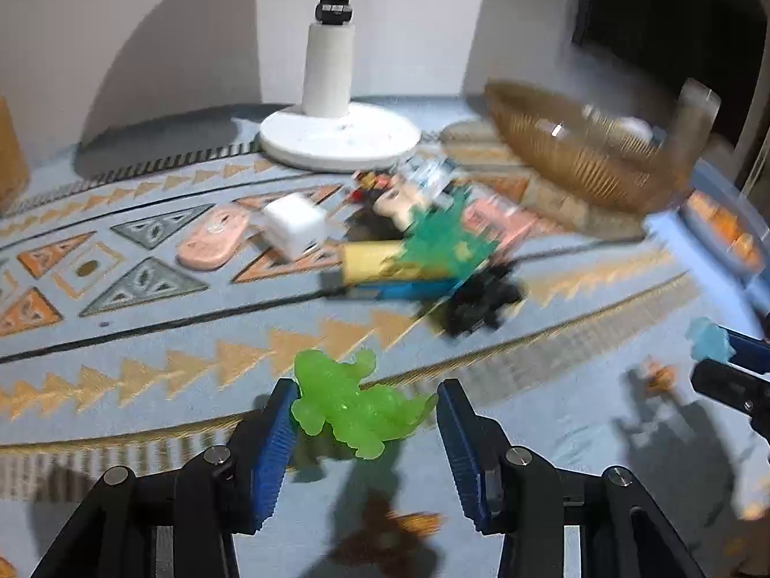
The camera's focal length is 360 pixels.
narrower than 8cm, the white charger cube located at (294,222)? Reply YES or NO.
YES
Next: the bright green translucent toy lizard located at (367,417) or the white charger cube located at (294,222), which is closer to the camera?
That's the bright green translucent toy lizard.
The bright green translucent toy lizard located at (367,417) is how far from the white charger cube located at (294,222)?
Somewhere around 12.1cm.
